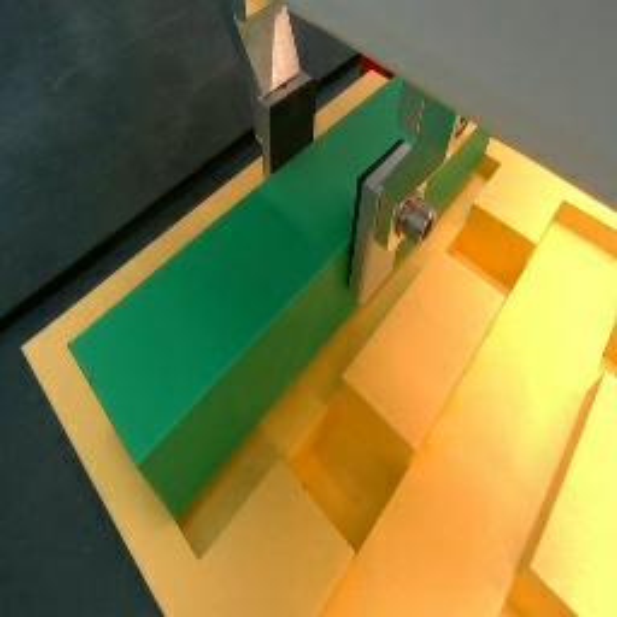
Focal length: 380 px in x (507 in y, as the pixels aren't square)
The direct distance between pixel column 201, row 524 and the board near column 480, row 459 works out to 10.1 cm.
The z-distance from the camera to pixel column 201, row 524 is 12.8 cm.
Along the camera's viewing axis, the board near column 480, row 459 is 13.6 cm out.
